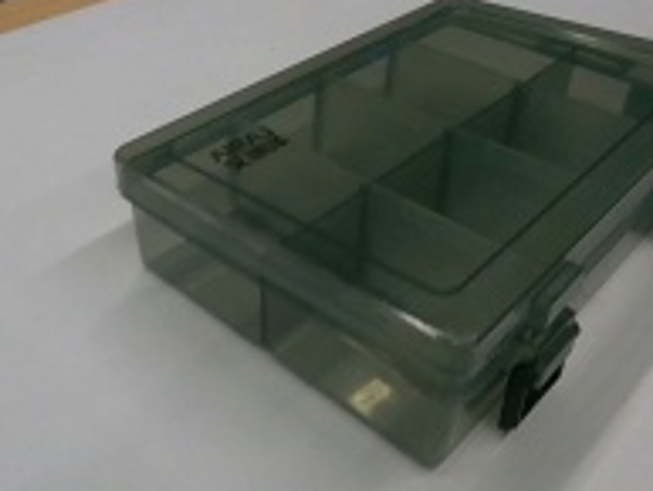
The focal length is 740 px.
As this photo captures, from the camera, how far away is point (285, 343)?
0.720 feet

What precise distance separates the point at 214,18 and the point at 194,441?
0.320 metres

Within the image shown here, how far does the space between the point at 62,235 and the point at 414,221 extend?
14.0 cm

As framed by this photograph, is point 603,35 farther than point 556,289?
Yes

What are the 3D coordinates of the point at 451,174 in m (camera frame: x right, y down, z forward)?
(0.045, -0.026, 0.271)

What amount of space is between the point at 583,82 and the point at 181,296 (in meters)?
0.198

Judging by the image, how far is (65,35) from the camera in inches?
16.74

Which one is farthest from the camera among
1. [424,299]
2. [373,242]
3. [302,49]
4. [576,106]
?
[302,49]

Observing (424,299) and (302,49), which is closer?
(424,299)

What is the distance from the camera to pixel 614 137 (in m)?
0.278

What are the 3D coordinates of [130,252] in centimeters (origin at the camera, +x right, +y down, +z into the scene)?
(-7.3, 0.2, 27.0)

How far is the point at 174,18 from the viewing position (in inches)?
17.83

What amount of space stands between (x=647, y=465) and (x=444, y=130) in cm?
12.5

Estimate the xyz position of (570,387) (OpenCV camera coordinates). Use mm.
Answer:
(73, 43, 227)

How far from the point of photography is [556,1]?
1.623 feet

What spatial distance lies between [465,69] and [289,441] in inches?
6.94

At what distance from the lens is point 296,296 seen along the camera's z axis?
199 mm

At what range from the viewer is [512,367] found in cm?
19.8

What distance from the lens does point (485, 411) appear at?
0.210m

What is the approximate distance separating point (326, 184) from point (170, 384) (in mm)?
77

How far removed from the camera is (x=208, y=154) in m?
0.239

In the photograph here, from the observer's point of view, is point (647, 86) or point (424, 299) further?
point (647, 86)

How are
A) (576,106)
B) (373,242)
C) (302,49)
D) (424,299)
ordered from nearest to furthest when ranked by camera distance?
(424,299)
(373,242)
(576,106)
(302,49)
